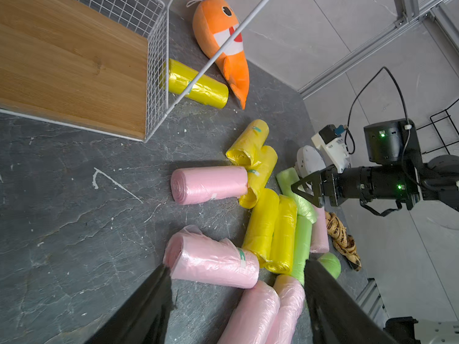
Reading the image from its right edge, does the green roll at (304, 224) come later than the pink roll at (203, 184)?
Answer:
No.
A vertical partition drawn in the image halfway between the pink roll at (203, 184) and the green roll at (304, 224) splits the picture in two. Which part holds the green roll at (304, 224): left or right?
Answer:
Right.
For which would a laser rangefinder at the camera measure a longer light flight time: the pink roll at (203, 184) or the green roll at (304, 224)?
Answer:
The green roll.
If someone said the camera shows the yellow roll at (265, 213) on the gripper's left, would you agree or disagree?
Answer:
Disagree.
